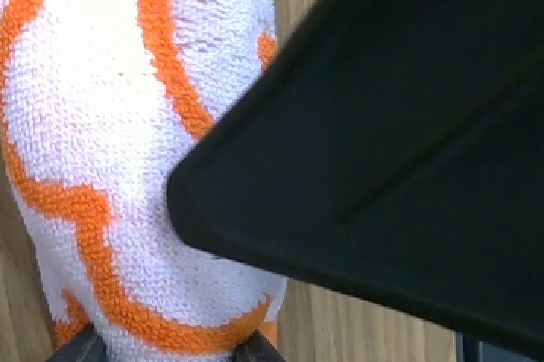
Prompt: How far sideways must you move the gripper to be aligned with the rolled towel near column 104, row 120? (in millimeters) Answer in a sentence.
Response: The arm's lateral step to align the jaws with the rolled towel near column 104, row 120 is 11 mm to the left.

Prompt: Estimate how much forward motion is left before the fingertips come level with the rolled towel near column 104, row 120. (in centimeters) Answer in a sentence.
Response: The approach depth from the fingertips to the rolled towel near column 104, row 120 is about 0.7 cm.

